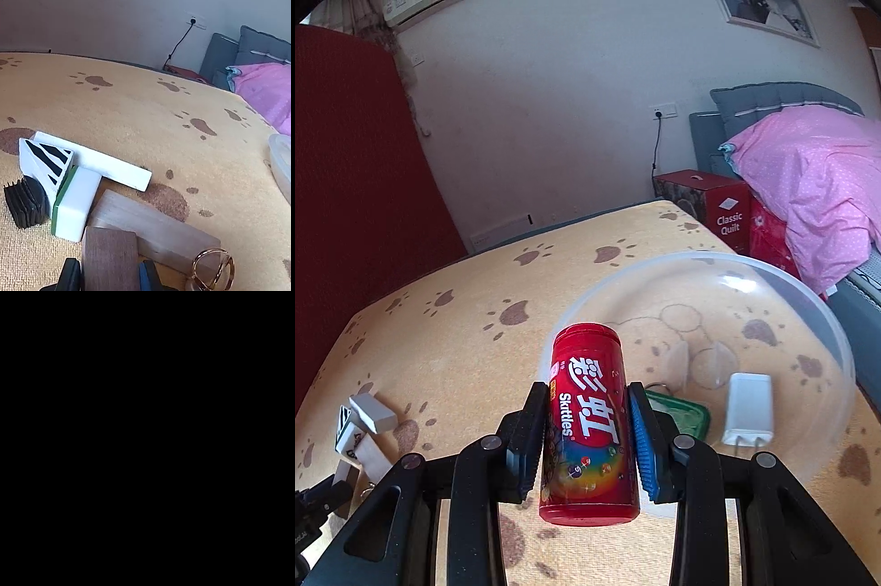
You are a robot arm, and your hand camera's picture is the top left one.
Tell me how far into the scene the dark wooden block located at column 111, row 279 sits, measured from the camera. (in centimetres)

10.2 centimetres

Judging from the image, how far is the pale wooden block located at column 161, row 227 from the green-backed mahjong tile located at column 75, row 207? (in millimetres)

56 millimetres

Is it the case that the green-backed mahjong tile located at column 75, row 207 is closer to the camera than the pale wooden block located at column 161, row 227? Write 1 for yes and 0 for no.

1

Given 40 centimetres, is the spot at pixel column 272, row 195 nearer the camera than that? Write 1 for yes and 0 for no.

1

